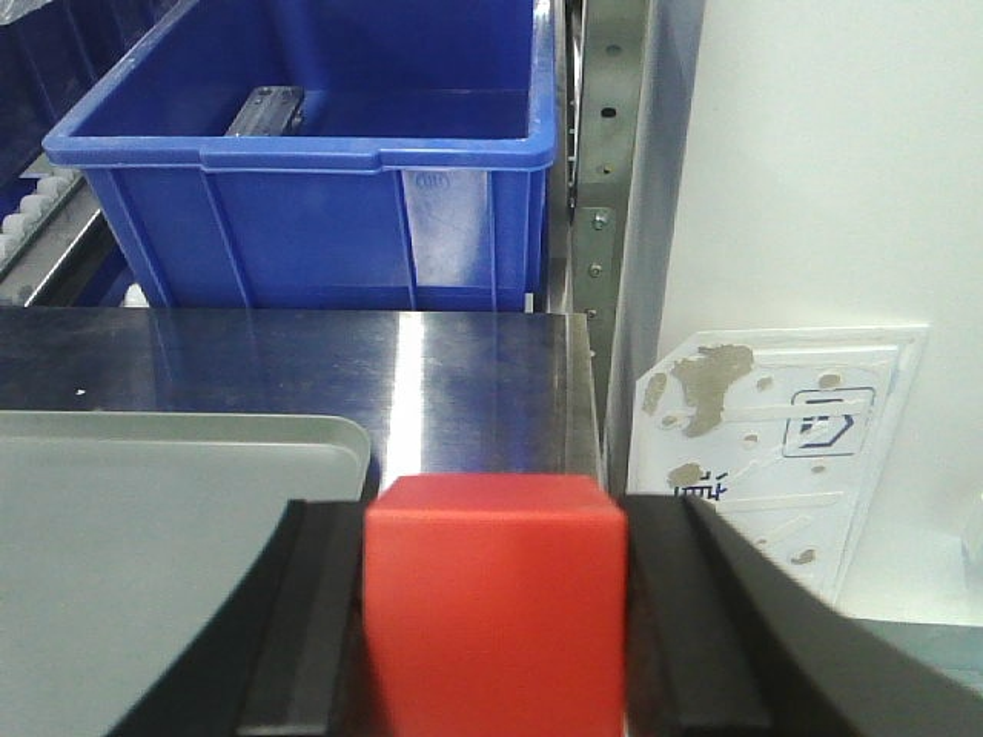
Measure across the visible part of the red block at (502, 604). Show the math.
Physical span ≈ 3.2 cm
Edge pixels: (364, 604), (625, 604)
Span in pixels = 625 - 364 = 261 px
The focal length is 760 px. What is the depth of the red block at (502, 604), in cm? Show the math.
Depth = focal length * physical span / span in pixels = 760 * 3.2 / 261 = 9.3 cm
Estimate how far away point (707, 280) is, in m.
0.809
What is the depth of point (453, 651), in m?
0.093
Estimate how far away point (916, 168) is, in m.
0.738
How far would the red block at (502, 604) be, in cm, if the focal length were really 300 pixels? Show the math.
Depth = focal length * physical span / span in pixels = 300 * 3.2 / 261 = 3.7 cm
